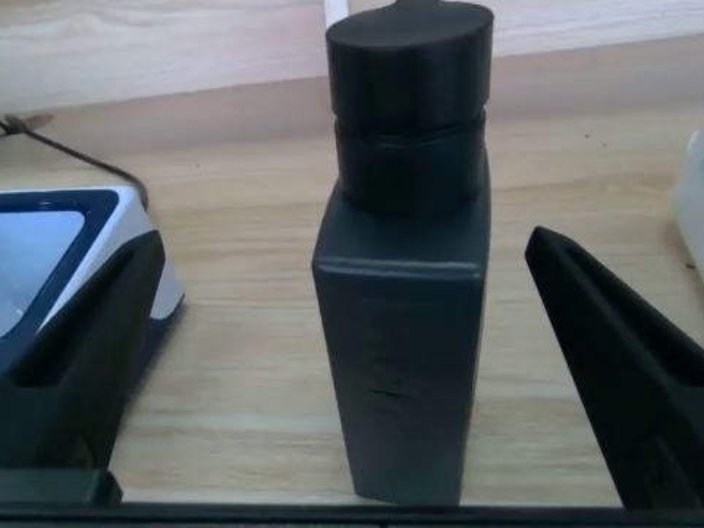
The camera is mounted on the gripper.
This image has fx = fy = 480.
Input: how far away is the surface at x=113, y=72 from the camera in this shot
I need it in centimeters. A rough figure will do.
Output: 47 cm.
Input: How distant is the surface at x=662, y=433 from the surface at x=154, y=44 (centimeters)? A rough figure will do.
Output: 50 cm.
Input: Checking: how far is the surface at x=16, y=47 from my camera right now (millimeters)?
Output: 455 mm.
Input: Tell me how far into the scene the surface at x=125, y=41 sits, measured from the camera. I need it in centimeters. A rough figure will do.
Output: 45 cm.
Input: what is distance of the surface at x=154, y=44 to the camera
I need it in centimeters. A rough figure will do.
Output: 45 cm.
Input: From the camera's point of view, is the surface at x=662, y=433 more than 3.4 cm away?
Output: Yes.
